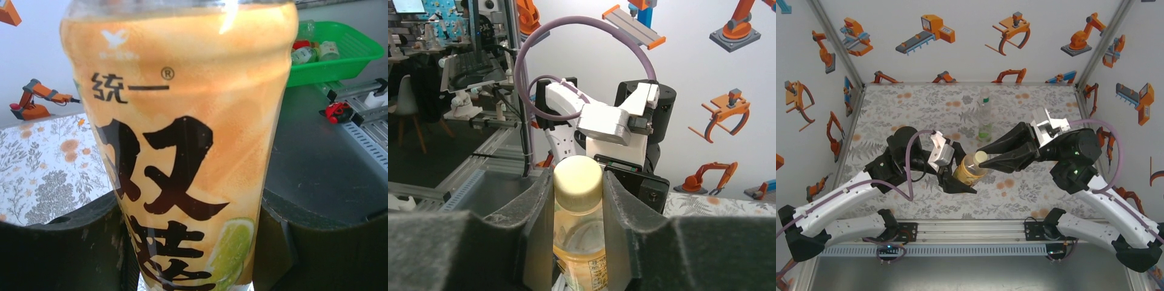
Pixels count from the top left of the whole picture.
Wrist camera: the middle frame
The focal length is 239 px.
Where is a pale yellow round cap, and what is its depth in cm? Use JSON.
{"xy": [578, 179], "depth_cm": 13.1}
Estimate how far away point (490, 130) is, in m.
1.313
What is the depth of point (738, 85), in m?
0.690
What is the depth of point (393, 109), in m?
2.456
